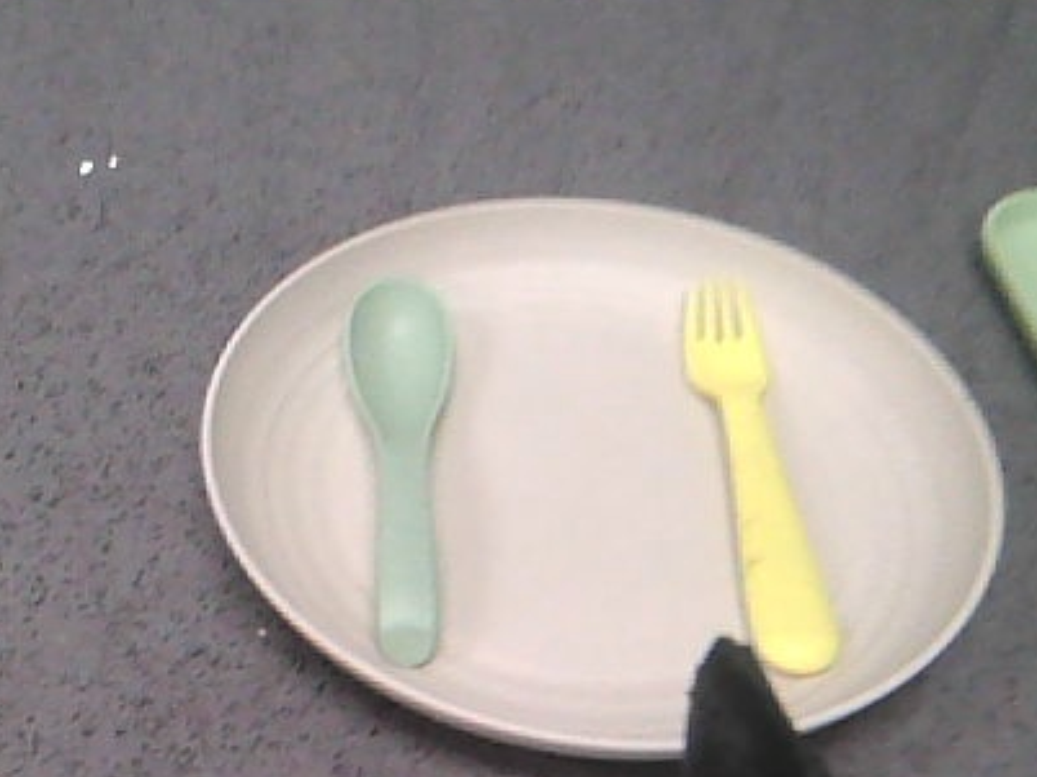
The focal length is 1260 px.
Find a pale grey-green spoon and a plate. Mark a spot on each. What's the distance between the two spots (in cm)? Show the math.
Pale grey-green spoon: at (395, 329), depth: about 41.3 cm
Plate: at (579, 465), depth: about 39.8 cm
Difference in the image plane: about 7.3 cm
Depth difference = 41.3 - 39.8 = 1.5 cm
Total distance = sqrt(difference in the image plane^2 + depth difference^2) = sqrt(7.3^2 + 1.5^2) = 7.5 cm
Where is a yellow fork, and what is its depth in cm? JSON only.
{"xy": [785, 595], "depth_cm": 34.8}
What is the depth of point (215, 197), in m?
0.502
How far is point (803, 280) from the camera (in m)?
0.421
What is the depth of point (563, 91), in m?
0.555
